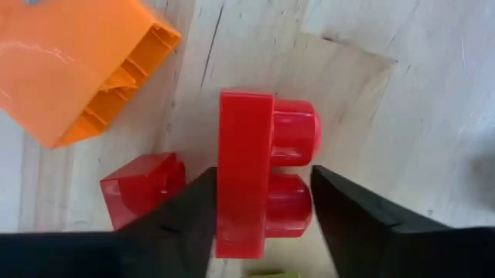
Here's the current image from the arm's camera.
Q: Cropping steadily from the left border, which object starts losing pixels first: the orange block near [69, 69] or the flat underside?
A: the orange block
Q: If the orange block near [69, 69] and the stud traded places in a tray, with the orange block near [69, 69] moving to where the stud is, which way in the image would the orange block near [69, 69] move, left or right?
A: right
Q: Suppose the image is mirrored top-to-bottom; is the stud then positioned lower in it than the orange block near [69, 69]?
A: no
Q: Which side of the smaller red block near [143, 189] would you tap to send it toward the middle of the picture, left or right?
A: left
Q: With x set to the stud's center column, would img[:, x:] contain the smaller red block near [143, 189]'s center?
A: no
